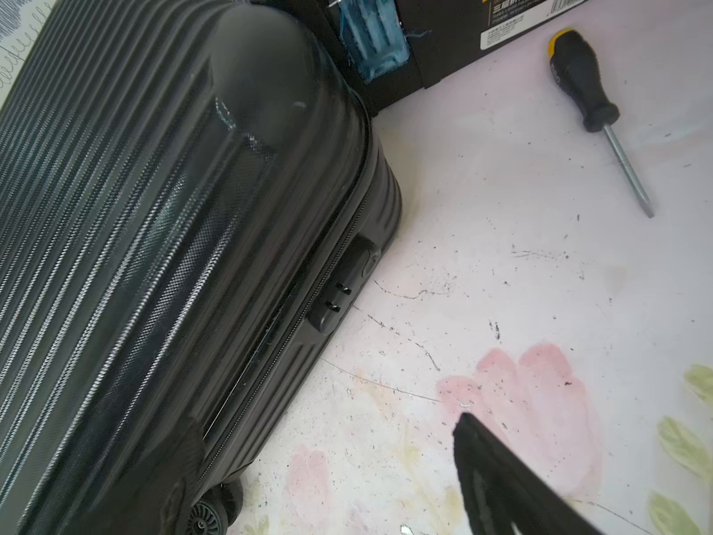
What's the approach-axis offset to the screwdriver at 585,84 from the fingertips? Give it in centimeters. 20.8
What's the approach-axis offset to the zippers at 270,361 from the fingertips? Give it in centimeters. 10.2
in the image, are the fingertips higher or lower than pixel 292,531 higher
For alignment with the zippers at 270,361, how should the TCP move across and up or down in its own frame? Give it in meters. 0.040 left / 0.069 down
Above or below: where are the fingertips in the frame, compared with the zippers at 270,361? below
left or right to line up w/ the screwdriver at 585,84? right
